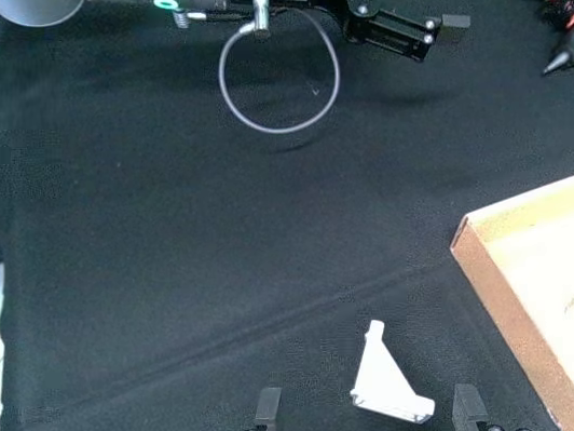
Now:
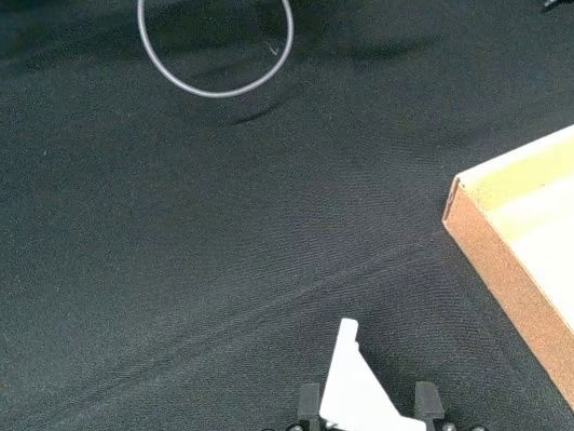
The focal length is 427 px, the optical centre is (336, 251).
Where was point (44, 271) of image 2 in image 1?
[122, 265]
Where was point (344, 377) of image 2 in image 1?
[373, 365]
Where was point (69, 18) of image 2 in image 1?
[138, 47]
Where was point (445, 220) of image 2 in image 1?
[452, 248]
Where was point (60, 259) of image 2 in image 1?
[135, 256]
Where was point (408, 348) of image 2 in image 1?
[418, 348]
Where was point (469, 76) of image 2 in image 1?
[478, 127]
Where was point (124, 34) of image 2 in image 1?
[186, 64]
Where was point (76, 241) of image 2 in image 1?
[147, 242]
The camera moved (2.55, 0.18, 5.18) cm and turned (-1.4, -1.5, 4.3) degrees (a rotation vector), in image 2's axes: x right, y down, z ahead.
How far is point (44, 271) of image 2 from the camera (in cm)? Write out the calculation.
Same point in image 1: (122, 265)
Lens distortion: small
With the camera's turn undone = (122, 265) rotated by (1.4, 1.5, -4.3) degrees = (137, 270)
Parallax in x = 137 - 44 = 93 px
Pixels from centre = 137 - 336 = -199 px
Depth = (focal length * move right - pixels from centre * move ahead) / parallax = (427 * 2.55 - (-199) * 5.18) / 93 = (1088.85 - (-1030.82)) / 93 = 2119.67 / 93 = 22.8 cm
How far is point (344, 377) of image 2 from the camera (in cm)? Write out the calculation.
Same point in image 1: (373, 365)
Lens distortion: small
With the camera's turn undone = (373, 365) rotated by (1.4, 1.5, -4.3) degrees = (392, 351)
Parallax in x = 392 - 344 = 48 px
Pixels from centre = 392 - 336 = 56 px
Depth = (focal length * move right - pixels from centre * move ahead) / parallax = (427 * 2.55 - 56 * 5.18) / 48 = (1088.85 - 290.08) / 48 = 798.77 / 48 = 16.6 cm
